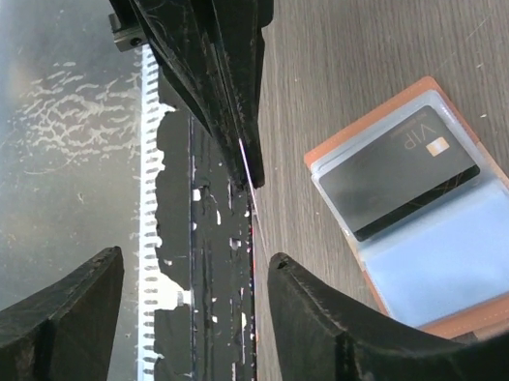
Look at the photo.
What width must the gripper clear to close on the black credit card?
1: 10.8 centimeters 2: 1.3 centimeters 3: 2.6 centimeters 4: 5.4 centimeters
4
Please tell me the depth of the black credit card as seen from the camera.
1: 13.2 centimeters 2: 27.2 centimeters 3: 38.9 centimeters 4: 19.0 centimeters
2
